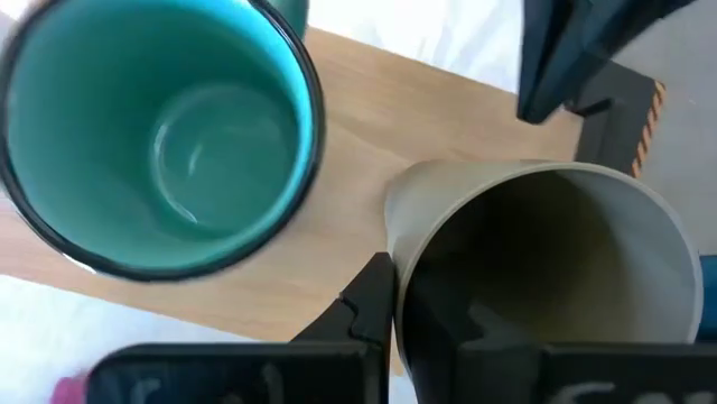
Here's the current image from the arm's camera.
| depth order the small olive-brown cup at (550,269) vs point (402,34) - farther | point (402,34) |
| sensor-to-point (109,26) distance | 134 mm |
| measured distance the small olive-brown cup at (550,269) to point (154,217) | 186 mm |
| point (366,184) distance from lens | 245 mm |
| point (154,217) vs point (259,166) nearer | point (154,217) |
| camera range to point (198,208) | 215 mm |
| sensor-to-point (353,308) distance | 70 mm |
